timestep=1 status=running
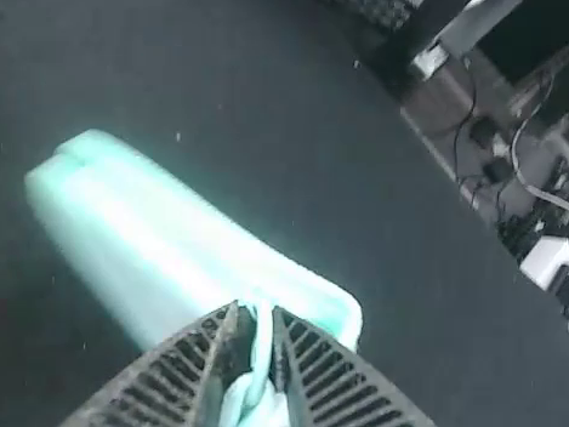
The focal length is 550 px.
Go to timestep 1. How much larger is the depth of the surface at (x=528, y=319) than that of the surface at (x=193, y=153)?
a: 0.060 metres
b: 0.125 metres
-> a
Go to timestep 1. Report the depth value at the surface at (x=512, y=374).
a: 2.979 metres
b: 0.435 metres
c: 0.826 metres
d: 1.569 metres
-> b
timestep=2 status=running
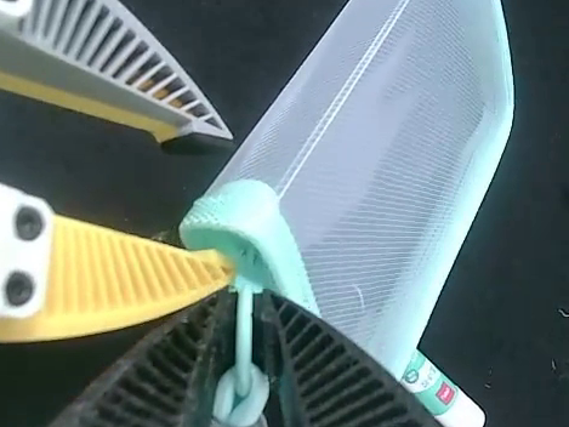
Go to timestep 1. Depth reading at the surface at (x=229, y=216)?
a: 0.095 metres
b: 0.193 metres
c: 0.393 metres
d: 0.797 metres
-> c
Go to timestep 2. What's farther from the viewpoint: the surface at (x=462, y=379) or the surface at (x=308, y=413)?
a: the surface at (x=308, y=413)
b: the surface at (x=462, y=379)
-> b
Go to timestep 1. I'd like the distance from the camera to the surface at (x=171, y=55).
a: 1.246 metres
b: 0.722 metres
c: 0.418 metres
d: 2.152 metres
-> c
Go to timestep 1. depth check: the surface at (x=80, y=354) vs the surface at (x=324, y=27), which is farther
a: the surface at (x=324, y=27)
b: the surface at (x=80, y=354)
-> a
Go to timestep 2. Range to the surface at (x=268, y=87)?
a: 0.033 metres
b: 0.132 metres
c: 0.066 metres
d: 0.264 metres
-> d
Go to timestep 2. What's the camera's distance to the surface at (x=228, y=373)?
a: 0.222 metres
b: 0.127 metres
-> b
